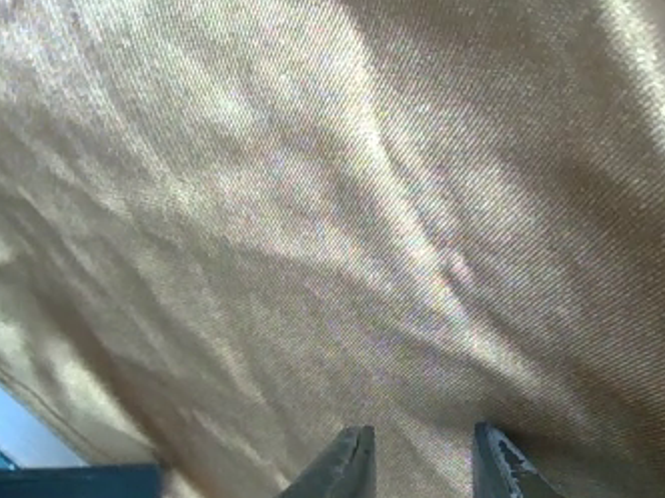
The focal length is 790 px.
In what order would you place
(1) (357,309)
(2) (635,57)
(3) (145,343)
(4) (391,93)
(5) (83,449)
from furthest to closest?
1. (5) (83,449)
2. (3) (145,343)
3. (1) (357,309)
4. (4) (391,93)
5. (2) (635,57)

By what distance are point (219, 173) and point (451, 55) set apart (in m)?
0.057

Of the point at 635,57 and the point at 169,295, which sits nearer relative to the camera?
the point at 635,57

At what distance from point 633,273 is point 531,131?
0.94 inches

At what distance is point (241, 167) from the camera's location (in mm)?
148

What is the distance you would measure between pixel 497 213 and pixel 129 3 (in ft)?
0.247

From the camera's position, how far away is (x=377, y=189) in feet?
0.425

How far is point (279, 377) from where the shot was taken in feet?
0.576

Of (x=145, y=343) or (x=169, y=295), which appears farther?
(x=145, y=343)

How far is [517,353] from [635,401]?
2.1cm

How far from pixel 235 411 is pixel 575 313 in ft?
0.364

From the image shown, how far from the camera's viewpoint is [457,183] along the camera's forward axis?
0.389ft

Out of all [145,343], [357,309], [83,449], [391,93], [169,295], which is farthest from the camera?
[83,449]

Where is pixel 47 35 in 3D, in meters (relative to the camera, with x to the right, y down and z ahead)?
(-0.054, -0.040, 0.164)

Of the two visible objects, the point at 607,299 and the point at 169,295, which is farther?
the point at 169,295

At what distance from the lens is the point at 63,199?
19.3 cm

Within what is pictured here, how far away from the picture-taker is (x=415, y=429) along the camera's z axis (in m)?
0.155

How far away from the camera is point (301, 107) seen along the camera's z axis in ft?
0.435

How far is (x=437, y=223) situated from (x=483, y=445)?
0.038 meters

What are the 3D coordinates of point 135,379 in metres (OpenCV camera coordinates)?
(-0.055, 0.037, 0.228)

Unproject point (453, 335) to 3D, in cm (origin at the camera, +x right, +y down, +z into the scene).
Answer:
(2.1, 1.5, 13.3)

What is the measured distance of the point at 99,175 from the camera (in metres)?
0.178

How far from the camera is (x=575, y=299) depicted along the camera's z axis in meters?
0.113
